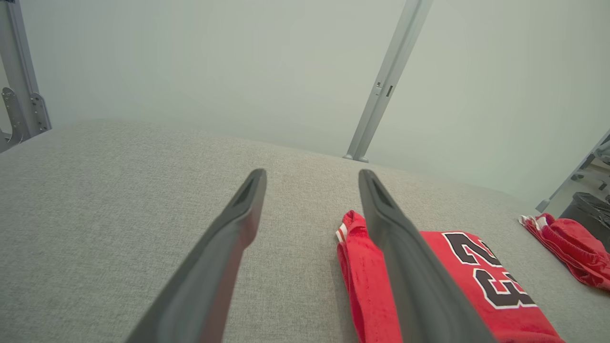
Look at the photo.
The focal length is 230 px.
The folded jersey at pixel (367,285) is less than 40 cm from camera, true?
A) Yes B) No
A)

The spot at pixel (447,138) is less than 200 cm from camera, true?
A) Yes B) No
A)

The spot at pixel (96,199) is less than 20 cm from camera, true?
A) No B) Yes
A)

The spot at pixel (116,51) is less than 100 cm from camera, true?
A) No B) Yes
B)

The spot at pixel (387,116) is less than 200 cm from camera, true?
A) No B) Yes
B)

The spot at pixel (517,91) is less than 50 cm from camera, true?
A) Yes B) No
B)

